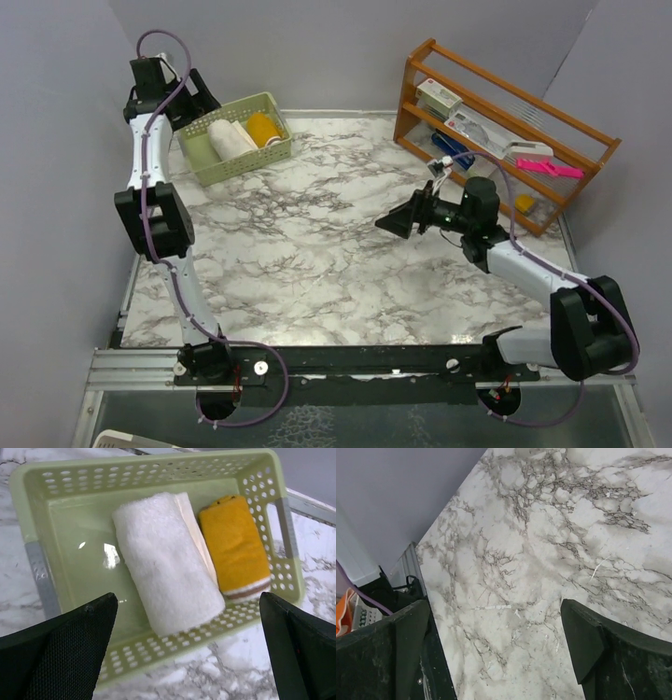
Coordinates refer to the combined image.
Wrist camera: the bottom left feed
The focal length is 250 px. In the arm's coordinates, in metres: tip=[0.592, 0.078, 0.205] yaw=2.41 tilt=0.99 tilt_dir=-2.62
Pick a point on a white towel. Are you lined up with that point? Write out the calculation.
White towel: pixel (164, 576)
Spot straight below the gripper: (137, 588)
Offset right in the image ≈ 0.026 m
Offset up in the image ≈ 0.013 m
Image right, in the arm's axes = (cos(yaw), sin(yaw)) = (cos(2.41), sin(2.41)) = (-0.744, 0.668)
Image up, in the arm's axes = (-sin(yaw), cos(yaw)) = (-0.668, -0.744)
Move = offset right · image right + offset up · image up = 0.026 · (-0.744, 0.668) + 0.013 · (-0.668, -0.744) = (-0.028, 0.008) m
New position = tip + move = (0.592, 0.078) + (-0.028, 0.008) = (0.564, 0.086) m
Length of the move = √((-0.028)² + 0.008²) = 0.029 m
Lined up (within 0.02 m)? 0.029 ≥ 0.02, so no
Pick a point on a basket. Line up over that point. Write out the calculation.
Basket: pixel (127, 468)
Spot straight below the gripper: (137, 588)
Offset right in the image ≈ -0.017 m
Offset up in the image ≈ 0.126 m
Image right, in the arm's axes = (cos(yaw), sin(yaw)) = (cos(2.41), sin(2.41)) = (-0.744, 0.668)
Image up, in the arm's axes = (-sin(yaw), cos(yaw)) = (-0.668, -0.744)
Move = offset right · image right + offset up · image up = -0.017 · (-0.744, 0.668) + 0.126 · (-0.668, -0.744) = (-0.072, -0.105) m
New position = tip + move = (0.592, 0.078) + (-0.072, -0.105) = (0.520, -0.027) m
Length of the move = √((-0.072)² + (-0.105)²) = 0.127 m
Lined up before moving (within 0.02 m)? 0.127 ≥ 0.02, so no
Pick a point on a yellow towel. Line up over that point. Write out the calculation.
Yellow towel: pixel (234, 549)
Spot straight below the gripper: (137, 588)
Offset right in the image ≈ 0.122 m
Offset up in the image ≈ 0.048 m
Image right, in the arm's axes = (cos(yaw), sin(yaw)) = (cos(2.41), sin(2.41)) = (-0.744, 0.668)
Image up, in the arm's axes = (-sin(yaw), cos(yaw)) = (-0.668, -0.744)
Move = offset right · image right + offset up · image up = 0.122 · (-0.744, 0.668) + 0.048 · (-0.668, -0.744) = (-0.123, 0.046) m
New position = tip + move = (0.592, 0.078) + (-0.123, 0.046) = (0.469, 0.124) m
Length of the move = √((-0.123)² + 0.046²) = 0.131 m
Lined up before moving (within 0.02 m)? 0.131 ≥ 0.02, so no
